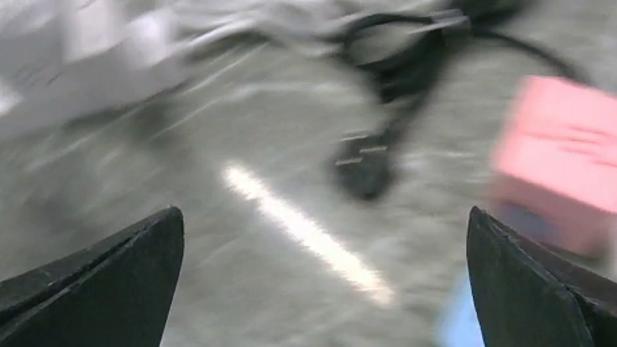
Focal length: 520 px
Tell me whether the pink cube sits left of the fingers. No
If the gripper moves 7 inches in the direction it points, is it still short of the pink cube, or not? No
